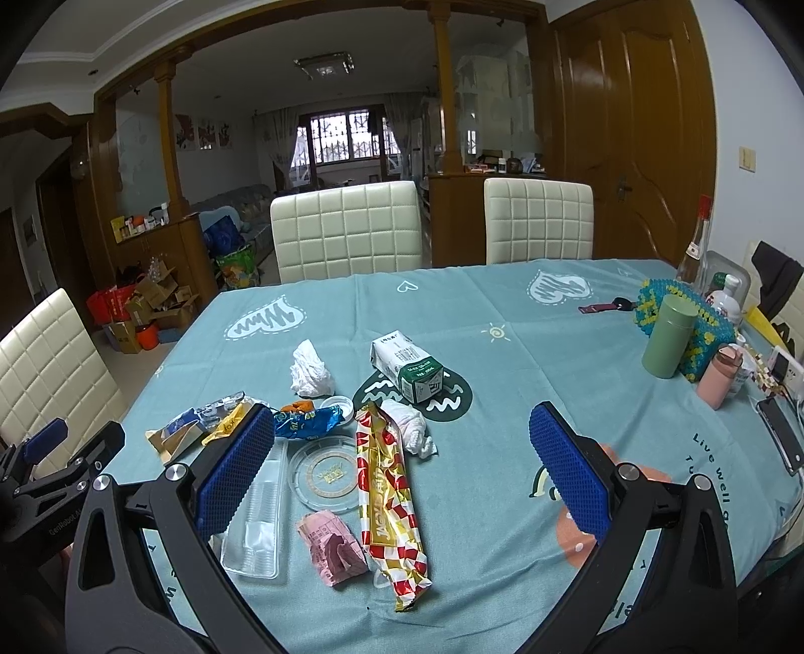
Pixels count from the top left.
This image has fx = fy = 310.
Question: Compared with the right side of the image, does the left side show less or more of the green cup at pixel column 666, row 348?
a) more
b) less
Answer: b

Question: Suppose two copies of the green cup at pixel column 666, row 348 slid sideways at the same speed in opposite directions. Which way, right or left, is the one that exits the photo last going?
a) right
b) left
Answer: b

